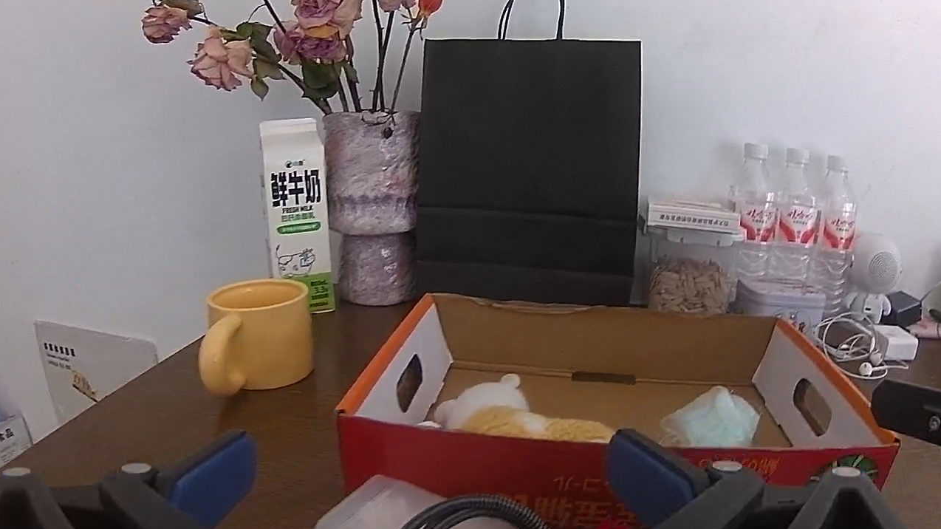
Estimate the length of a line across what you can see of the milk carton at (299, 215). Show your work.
Real size ≈ 7.0 cm
Endpoints: (267, 218), (327, 213)
Size in pixels = √((327 - 267)² + (218 - 213)²) = 60 px
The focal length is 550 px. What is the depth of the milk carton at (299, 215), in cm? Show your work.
Distance from the camera = focal length × real size / size in pixels = 550 × 7.0 / 60 = 64.2 cm
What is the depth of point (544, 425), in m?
0.305
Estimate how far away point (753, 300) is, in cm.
55.2
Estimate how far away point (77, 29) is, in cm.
82.4
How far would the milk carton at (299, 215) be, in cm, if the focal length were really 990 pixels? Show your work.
Distance from the camera = focal length × real size / size in pixels = 990 × 7.0 / 60 = 115.5 cm
